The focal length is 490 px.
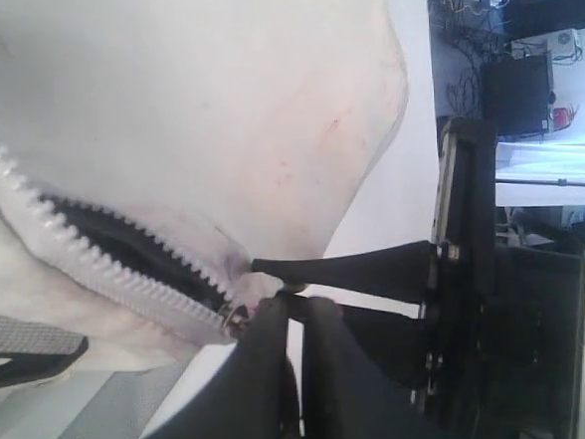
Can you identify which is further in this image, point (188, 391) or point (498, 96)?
point (498, 96)

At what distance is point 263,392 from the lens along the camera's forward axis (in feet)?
0.252

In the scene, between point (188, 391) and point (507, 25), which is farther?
point (507, 25)

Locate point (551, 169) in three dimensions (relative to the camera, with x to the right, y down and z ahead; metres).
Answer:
(1.805, -0.349, 3.437)

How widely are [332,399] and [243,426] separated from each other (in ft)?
0.051

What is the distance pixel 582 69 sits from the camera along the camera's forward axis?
3473mm

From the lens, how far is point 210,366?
0.399 m

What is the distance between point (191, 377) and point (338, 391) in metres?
0.332

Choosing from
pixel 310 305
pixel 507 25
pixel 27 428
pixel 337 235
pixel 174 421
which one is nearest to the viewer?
pixel 174 421

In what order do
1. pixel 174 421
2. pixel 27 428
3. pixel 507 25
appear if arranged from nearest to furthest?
pixel 174 421, pixel 27 428, pixel 507 25

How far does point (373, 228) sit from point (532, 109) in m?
3.215

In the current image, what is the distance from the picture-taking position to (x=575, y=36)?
11.333 ft

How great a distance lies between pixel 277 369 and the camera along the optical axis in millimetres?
85

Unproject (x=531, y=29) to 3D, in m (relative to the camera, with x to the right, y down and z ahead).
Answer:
(1.692, -1.345, 3.448)

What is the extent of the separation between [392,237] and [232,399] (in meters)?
0.606

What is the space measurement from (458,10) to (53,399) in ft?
10.706

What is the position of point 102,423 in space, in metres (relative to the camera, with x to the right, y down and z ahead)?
(-0.123, 0.132, 0.327)

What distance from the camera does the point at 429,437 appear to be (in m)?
0.067

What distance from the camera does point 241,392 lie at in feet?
0.251

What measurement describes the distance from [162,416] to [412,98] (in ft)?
1.793

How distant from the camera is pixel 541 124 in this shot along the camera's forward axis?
332.6 cm

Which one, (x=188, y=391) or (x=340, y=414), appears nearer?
(x=340, y=414)

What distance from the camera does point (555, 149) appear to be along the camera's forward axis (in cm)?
343.0
